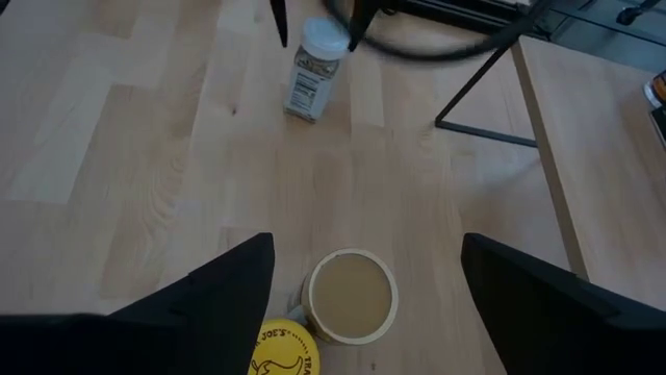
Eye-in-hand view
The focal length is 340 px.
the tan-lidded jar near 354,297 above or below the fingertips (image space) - Below
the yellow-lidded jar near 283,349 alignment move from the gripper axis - Left: 1.5 inches, down: 3.6 inches
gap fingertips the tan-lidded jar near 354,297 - 4.5 inches
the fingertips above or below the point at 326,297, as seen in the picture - Above
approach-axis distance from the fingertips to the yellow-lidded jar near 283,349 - 1.8 inches
